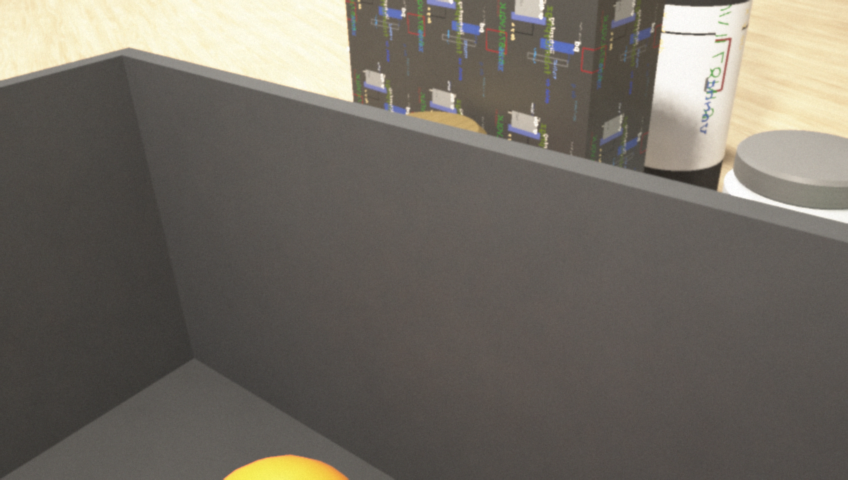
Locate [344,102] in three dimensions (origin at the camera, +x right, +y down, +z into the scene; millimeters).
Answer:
(-28, -48, 253)

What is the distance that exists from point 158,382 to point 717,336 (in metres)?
0.293

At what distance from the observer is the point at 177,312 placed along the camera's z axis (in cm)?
38.1

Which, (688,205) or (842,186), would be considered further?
(842,186)

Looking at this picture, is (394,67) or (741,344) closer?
(741,344)

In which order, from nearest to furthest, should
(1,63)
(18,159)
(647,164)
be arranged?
(18,159), (647,164), (1,63)

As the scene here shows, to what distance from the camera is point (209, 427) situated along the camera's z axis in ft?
1.156

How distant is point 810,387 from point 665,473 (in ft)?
0.191

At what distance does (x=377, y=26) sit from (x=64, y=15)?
1.023m

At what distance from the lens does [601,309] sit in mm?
211

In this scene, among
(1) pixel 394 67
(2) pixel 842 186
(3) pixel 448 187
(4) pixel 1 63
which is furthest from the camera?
(4) pixel 1 63

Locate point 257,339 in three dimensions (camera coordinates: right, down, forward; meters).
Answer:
(-0.079, 0.047, 0.346)

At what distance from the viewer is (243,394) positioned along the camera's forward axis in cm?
37.2

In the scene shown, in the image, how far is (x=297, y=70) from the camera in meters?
0.878

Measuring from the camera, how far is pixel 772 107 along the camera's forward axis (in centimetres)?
71.8

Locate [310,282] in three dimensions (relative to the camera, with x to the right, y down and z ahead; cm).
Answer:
(-4.6, 1.7, 29.8)

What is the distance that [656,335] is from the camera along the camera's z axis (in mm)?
203

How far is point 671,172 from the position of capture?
19.87 inches

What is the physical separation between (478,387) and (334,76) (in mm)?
652

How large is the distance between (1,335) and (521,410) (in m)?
0.222

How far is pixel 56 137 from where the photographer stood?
0.304 m

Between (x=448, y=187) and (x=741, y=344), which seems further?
(x=448, y=187)

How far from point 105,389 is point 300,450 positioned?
105 millimetres
